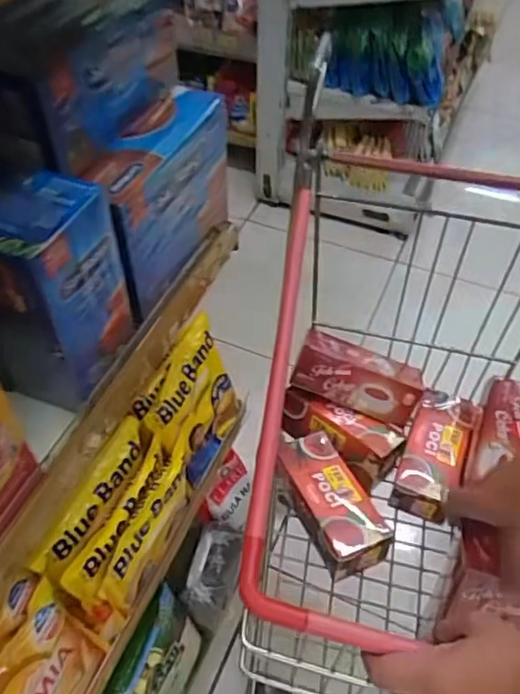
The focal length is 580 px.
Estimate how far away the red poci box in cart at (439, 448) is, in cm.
65.3
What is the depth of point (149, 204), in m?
0.359
